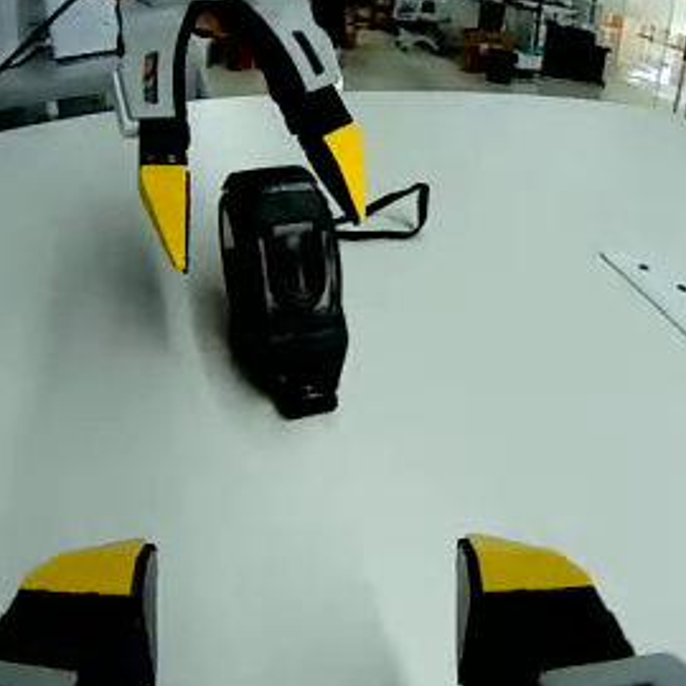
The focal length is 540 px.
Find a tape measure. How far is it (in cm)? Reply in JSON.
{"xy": [283, 285], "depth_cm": 21.4}
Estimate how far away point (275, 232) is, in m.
0.214
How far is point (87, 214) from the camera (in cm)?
38.5
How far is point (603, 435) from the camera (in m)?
0.217
